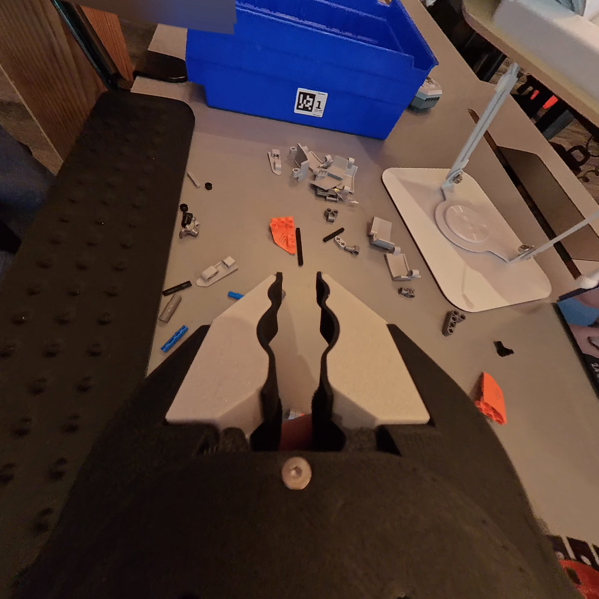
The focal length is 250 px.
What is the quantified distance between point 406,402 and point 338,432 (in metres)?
0.134

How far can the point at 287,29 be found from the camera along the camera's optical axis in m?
0.265

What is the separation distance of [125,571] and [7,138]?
0.341 metres

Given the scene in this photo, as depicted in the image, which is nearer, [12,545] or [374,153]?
[12,545]

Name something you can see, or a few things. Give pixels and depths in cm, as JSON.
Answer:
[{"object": "blue bin", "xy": [291, 65], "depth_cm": 29.5}, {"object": "black studded mat", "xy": [81, 259], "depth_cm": 18.8}, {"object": "grey table", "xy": [374, 287], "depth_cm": 26.1}, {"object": "square tag", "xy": [310, 102], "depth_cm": 33.5}, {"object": "black rod", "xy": [299, 246], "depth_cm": 25.9}]

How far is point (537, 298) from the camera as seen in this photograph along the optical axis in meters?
0.299

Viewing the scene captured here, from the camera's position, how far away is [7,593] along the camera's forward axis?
11.3 centimetres

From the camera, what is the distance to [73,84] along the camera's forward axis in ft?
1.590

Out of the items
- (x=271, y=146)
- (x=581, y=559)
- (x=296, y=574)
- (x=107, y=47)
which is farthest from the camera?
(x=107, y=47)

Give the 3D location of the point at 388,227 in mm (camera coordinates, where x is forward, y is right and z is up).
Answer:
(300, 107, 86)

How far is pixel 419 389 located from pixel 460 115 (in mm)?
636

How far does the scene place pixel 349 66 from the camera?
0.298 meters

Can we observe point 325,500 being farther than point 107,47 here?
No

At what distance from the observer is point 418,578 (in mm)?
38

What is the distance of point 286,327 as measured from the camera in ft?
0.724

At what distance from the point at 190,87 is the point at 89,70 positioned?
1.002ft

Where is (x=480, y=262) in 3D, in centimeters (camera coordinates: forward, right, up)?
(30.7, 22.2, 4.5)

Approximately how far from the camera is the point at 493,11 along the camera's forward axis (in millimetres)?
213
